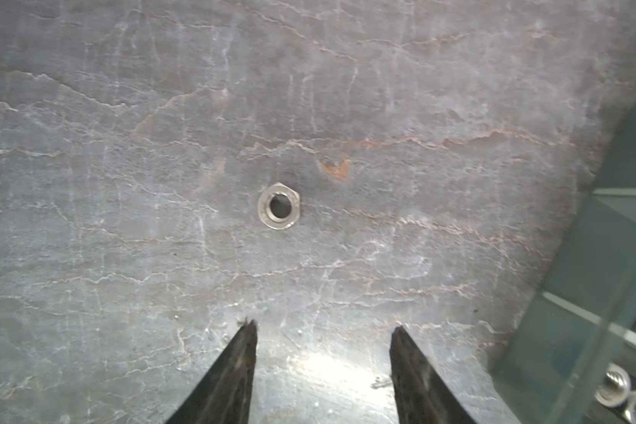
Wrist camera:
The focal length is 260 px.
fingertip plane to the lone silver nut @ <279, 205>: 3.0 in
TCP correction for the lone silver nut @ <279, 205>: 1.0 in to the left, 0.4 in up
